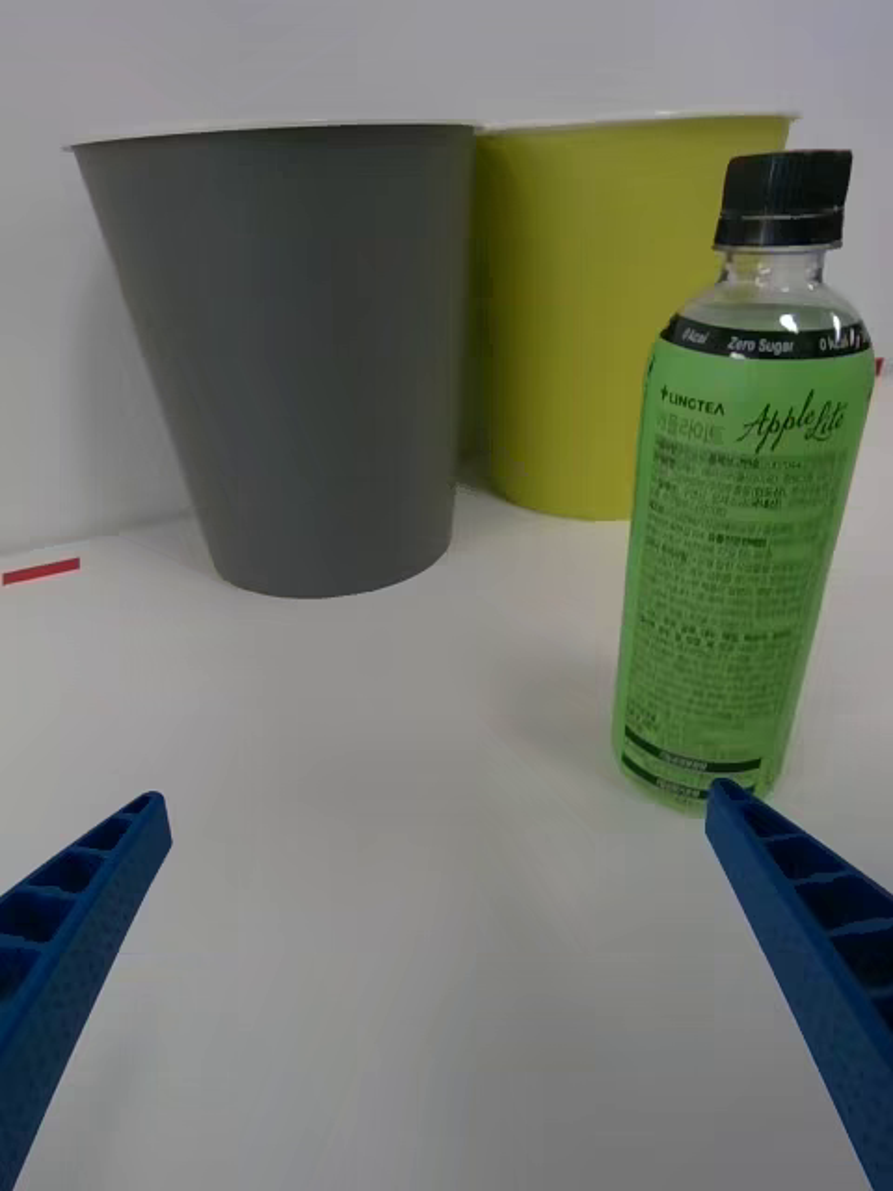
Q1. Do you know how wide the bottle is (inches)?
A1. Roughly 2.4in

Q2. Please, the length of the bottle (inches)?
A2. Roughly 7.8in

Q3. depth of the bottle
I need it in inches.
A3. Roughly 8.1in

